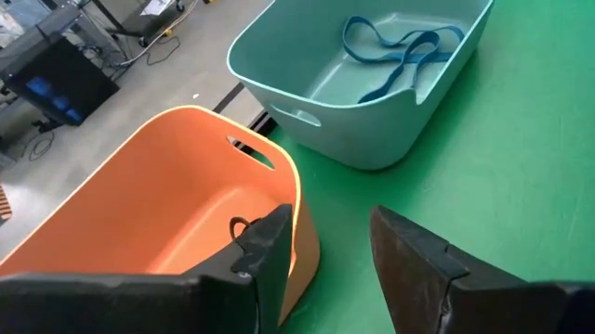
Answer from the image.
In this picture, how far from the camera is the teal basket located at 309,83, in centimeters? Format: JSON

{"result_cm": 38.8}

fingers -> the orange basket located at 139,223: lateral, vertical, depth, in centimeters? Format: JSON Count right and up and forward as positive.

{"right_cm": -17.0, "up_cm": -9.6, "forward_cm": 16.5}

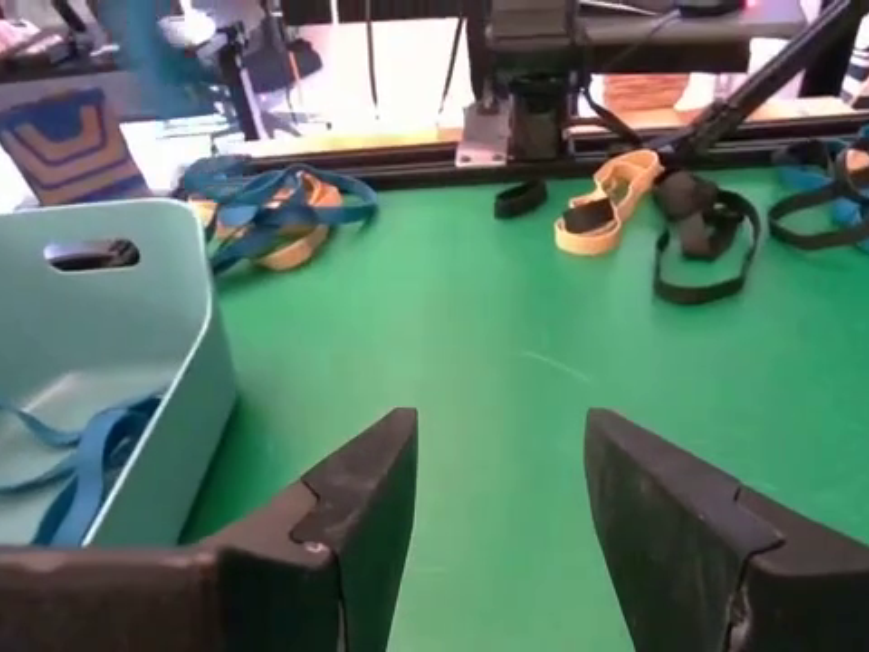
In this picture, how far from the camera is the teal basket located at 17,332, in centimeters? Format: JSON

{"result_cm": 36.4}

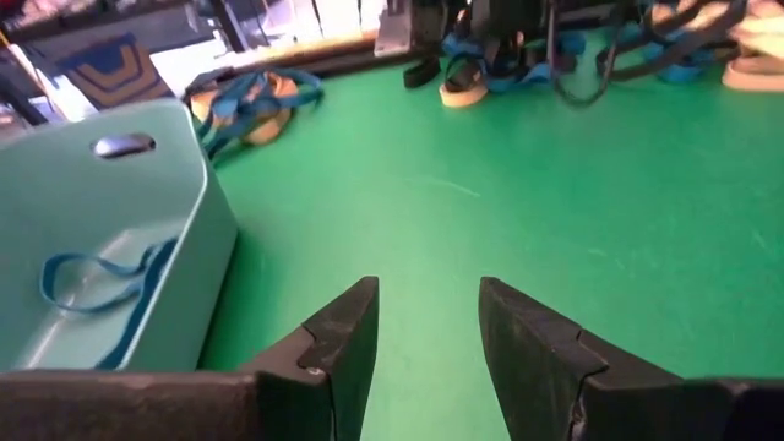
In this picture, how far from the camera is the teal basket located at 99,206, in centimeters? Format: JSON

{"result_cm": 36.8}

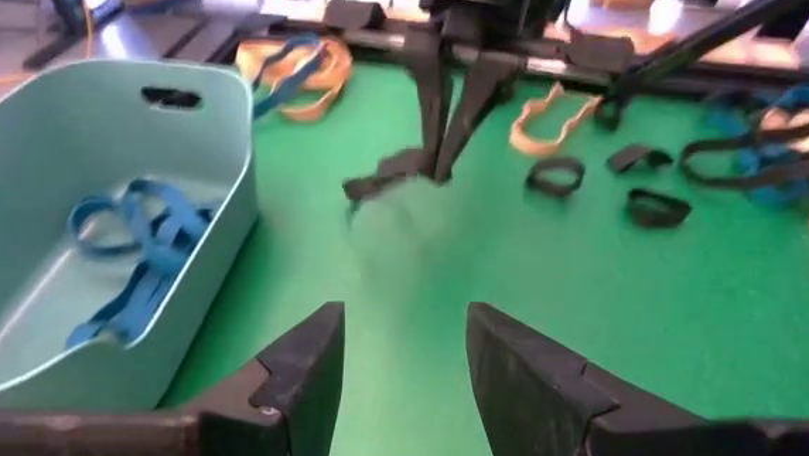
In this picture, how far from the camera is the teal basket located at 108,123, in centimeters? Format: JSON

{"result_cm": 40.2}

